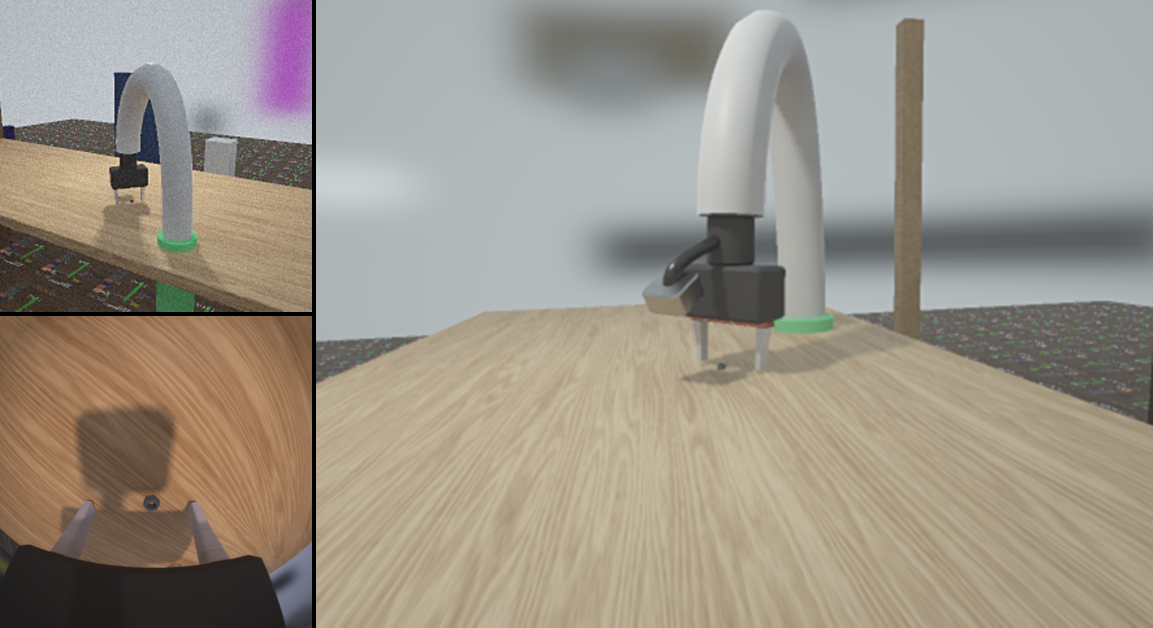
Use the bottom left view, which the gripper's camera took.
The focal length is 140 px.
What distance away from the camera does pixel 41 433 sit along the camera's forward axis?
6.8cm

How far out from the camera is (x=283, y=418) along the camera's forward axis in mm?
67

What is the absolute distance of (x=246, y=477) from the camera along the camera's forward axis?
90mm

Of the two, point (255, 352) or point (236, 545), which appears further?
point (236, 545)

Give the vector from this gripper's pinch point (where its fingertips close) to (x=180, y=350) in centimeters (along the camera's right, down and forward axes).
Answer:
(2.2, -8.5, -4.4)

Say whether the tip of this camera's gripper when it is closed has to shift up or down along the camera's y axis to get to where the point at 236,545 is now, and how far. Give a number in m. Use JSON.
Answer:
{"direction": "down", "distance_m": 0.064}

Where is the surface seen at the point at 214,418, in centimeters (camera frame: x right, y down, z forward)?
(3.2, -2.9, 7.0)

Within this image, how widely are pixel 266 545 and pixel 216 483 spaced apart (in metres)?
0.191

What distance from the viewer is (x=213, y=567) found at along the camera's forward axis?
3.6cm

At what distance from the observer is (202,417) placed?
0.069 meters

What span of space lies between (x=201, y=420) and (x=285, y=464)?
3.51 inches

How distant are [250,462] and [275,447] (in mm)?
25

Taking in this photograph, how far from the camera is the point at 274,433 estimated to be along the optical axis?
7.3cm

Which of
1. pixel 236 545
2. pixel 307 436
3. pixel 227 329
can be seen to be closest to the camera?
pixel 227 329

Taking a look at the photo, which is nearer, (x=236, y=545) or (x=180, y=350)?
(x=180, y=350)

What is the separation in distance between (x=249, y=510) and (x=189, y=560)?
0.310 feet

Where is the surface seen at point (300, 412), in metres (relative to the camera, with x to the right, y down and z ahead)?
(0.112, -0.046, 0.063)

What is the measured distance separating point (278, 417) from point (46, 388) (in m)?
0.147

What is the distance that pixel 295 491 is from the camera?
10.4 centimetres

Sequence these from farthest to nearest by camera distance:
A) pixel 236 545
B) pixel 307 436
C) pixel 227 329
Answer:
pixel 236 545, pixel 307 436, pixel 227 329

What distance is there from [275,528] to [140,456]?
0.200m

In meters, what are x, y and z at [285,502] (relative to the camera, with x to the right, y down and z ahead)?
(0.144, 0.034, 0.110)

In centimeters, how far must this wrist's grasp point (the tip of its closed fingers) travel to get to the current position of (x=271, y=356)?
13.7

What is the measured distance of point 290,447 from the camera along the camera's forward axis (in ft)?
0.257

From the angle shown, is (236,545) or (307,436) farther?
(236,545)

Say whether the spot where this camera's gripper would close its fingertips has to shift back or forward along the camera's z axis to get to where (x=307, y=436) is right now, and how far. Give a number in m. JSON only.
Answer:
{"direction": "back", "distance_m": 0.023}

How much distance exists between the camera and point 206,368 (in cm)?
5.6
